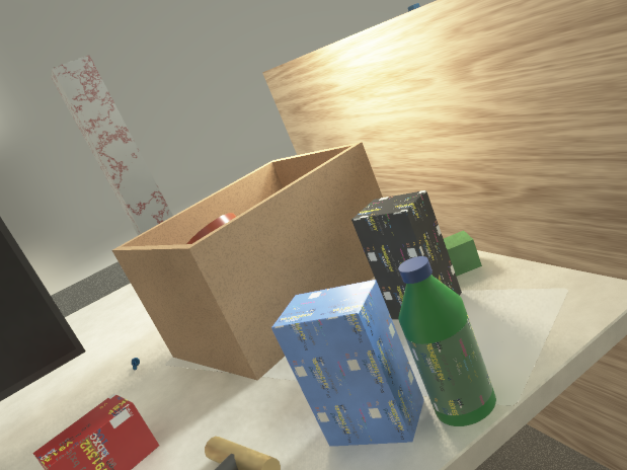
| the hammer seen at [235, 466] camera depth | 606 millimetres |
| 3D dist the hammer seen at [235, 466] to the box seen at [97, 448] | 201 millimetres |
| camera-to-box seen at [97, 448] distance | 693 millimetres |
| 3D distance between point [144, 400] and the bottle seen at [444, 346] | 562 millimetres |
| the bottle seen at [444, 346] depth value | 513 millimetres |
